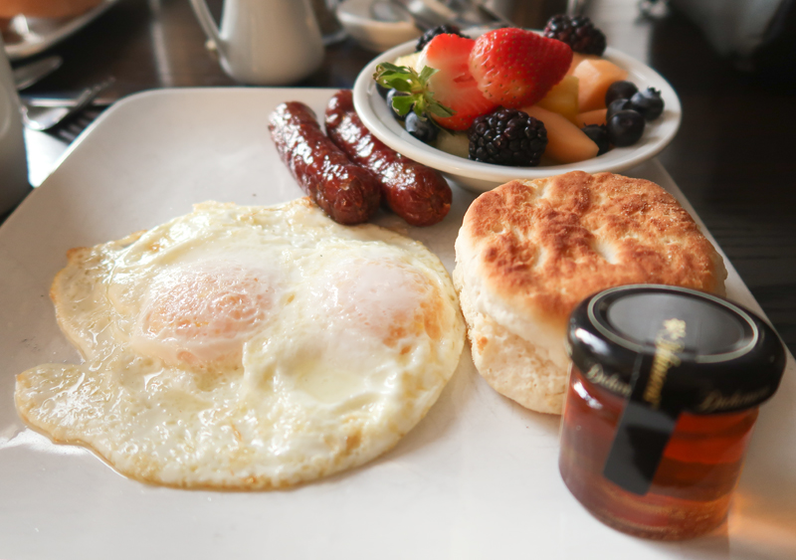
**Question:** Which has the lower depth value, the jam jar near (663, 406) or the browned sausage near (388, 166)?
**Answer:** jam jar

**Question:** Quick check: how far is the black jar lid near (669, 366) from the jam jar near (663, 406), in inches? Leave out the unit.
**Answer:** 0.3

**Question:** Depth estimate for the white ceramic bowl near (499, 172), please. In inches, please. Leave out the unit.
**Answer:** 9.3

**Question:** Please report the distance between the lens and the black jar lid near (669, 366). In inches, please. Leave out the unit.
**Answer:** 5.6

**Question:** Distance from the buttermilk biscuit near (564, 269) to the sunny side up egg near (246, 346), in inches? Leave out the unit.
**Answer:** 3.6

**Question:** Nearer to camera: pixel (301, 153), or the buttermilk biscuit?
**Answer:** buttermilk biscuit

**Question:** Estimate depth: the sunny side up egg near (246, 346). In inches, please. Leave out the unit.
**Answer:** 8.0

